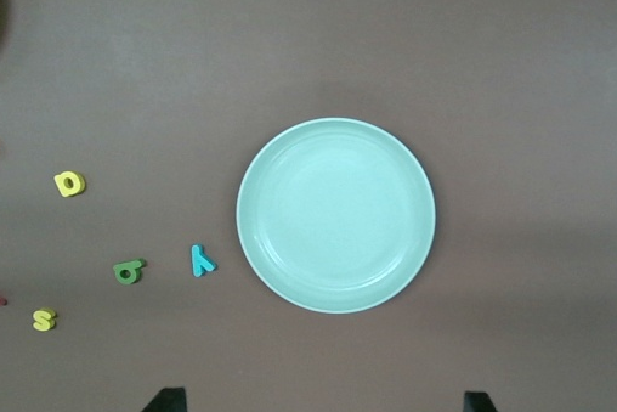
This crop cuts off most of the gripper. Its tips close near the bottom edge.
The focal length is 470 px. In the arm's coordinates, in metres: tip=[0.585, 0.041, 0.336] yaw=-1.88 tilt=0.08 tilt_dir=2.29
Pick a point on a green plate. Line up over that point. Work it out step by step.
Green plate: pixel (334, 214)
Where the gripper would land: (358, 230)
Error right in the picture ≈ -0.024 m
Error up in the picture ≈ 0.017 m
Picture right, in the arm's axes = (cos(yaw), sin(yaw)) = (cos(-1.88), sin(-1.88)) = (-0.304, -0.953)
Picture up, in the arm's axes = (-sin(yaw), cos(yaw)) = (0.953, -0.304)
Move = error right × picture right + error up × picture up = -0.024 × (-0.304, -0.953) + 0.017 × (0.953, -0.304) = (0.023, 0.018) m
Goal = tip + move = (0.585, 0.041) + (0.023, 0.018) = (0.608, 0.059) m
Length of the move = √(0.023² + 0.018²) = 0.029 m
Already lined up (within 0.02 m)? 0.029 ≥ 0.02, so no
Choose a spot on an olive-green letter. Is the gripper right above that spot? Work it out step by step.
Olive-green letter: pixel (129, 271)
Where the gripper would land: (358, 230)
Error right in the picture ≈ -0.254 m
Error up in the picture ≈ -0.046 m
Picture right, in the arm's axes = (cos(yaw), sin(yaw)) = (cos(-1.88), sin(-1.88)) = (-0.304, -0.953)
Picture up, in the arm's axes = (-sin(yaw), cos(yaw)) = (0.953, -0.304)
Move = error right × picture right + error up × picture up = -0.254 × (-0.304, -0.953) + (-0.046) × (0.953, -0.304) = (0.033, 0.256) m
Goal = tip + move = (0.585, 0.041) + (0.033, 0.256) = (0.618, 0.297) m
Length of the move = √(0.033² + 0.256²) = 0.258 m
Lined up (within 0.02 m)? 0.258 ≥ 0.02, so no
